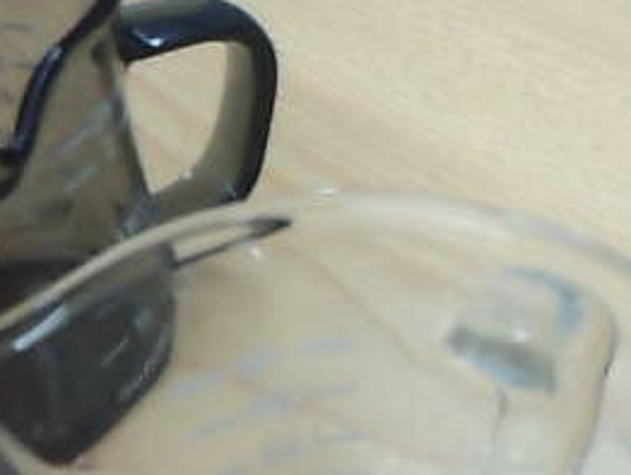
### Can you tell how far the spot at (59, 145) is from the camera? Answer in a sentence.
From where the picture was taken, the spot at (59, 145) is about 120 millimeters away.

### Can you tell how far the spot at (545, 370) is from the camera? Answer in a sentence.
From where the picture was taken, the spot at (545, 370) is about 164 millimeters away.

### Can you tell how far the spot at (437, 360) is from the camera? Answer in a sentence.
From where the picture was taken, the spot at (437, 360) is about 167 millimeters away.

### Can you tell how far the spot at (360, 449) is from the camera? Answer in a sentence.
From where the picture was taken, the spot at (360, 449) is about 157 millimeters away.

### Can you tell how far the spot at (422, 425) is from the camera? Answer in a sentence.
From where the picture was taken, the spot at (422, 425) is about 159 millimeters away.

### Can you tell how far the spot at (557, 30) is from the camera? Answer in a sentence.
From where the picture was taken, the spot at (557, 30) is about 230 millimeters away.

